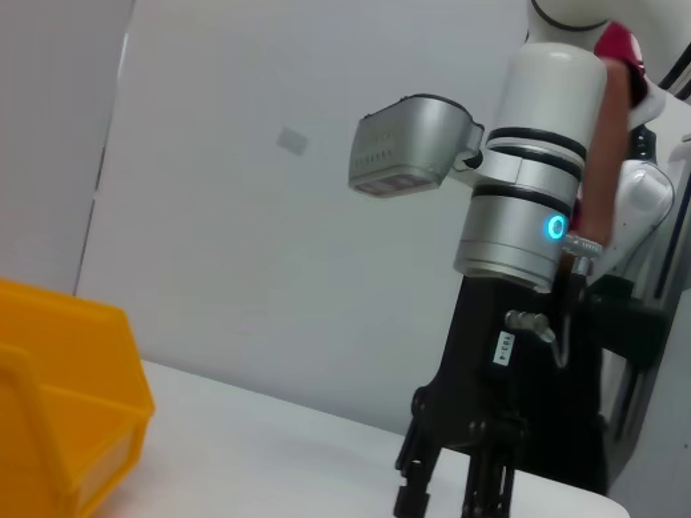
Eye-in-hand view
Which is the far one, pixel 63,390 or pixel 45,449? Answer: pixel 63,390
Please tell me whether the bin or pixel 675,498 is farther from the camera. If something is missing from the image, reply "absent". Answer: pixel 675,498
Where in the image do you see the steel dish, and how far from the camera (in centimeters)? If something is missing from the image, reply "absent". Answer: absent
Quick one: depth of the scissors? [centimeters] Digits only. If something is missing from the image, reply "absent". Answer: absent
